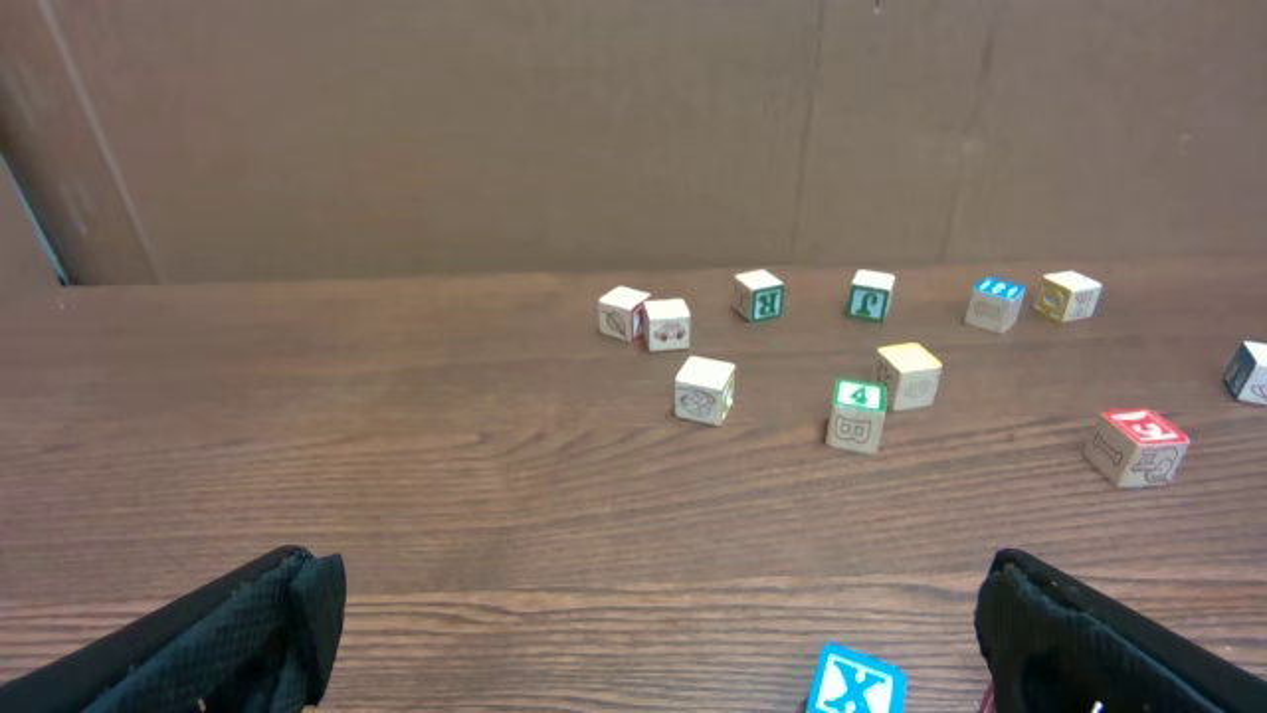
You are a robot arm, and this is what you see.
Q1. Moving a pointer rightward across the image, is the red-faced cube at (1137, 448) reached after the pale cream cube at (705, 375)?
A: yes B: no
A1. A

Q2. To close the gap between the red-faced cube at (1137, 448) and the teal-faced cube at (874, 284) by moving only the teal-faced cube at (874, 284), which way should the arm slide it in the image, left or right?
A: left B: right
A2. B

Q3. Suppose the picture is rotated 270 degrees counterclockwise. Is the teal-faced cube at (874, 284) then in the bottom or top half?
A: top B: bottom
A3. B

